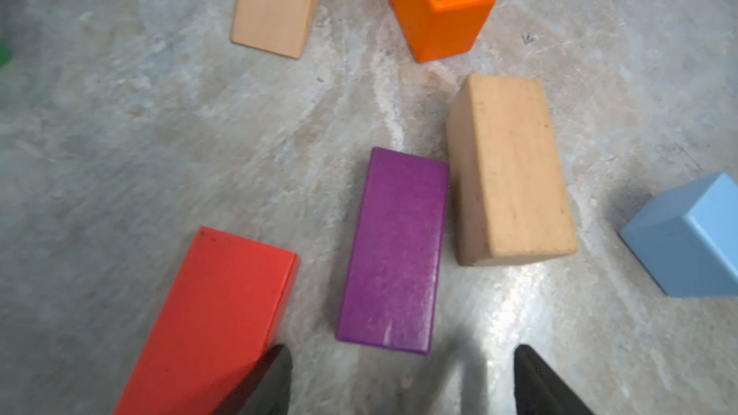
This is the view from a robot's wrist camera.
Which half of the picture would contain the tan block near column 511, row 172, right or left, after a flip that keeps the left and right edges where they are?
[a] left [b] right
b
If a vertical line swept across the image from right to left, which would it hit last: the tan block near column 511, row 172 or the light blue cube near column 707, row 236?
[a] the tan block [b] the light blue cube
a
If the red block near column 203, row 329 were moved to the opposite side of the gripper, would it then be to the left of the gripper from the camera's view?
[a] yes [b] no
b
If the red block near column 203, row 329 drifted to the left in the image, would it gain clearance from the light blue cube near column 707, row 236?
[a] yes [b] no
a
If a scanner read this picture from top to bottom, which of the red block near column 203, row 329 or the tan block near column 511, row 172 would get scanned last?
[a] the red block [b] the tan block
a
